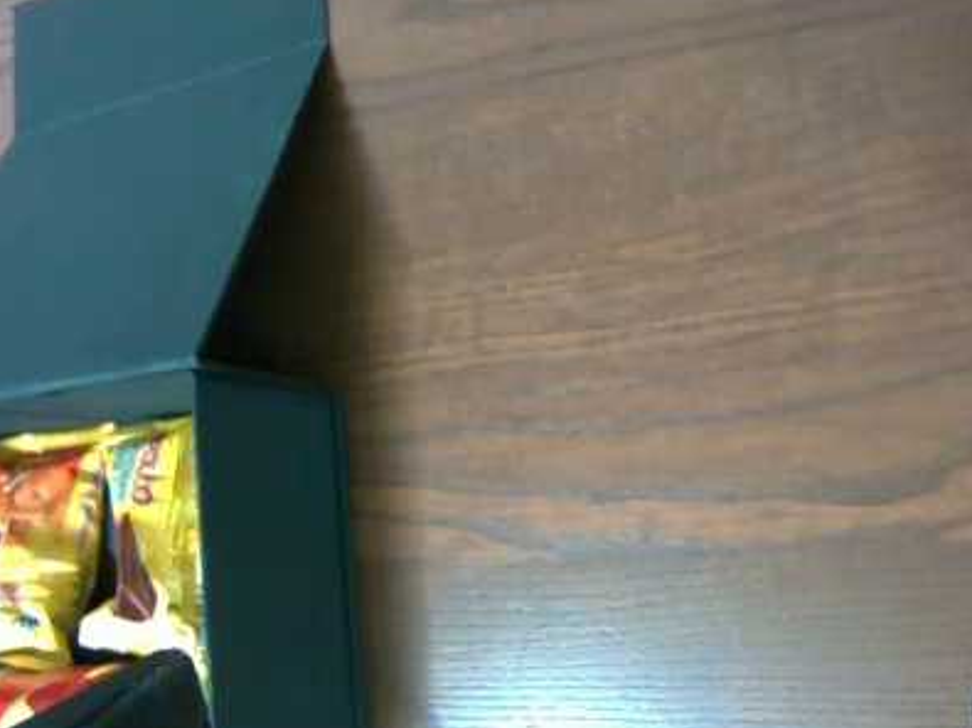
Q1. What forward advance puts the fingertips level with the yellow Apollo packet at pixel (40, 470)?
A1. 24.8 cm

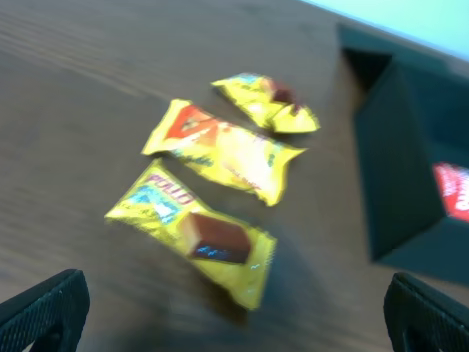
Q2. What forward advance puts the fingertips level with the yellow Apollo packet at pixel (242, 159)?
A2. 15.6 cm

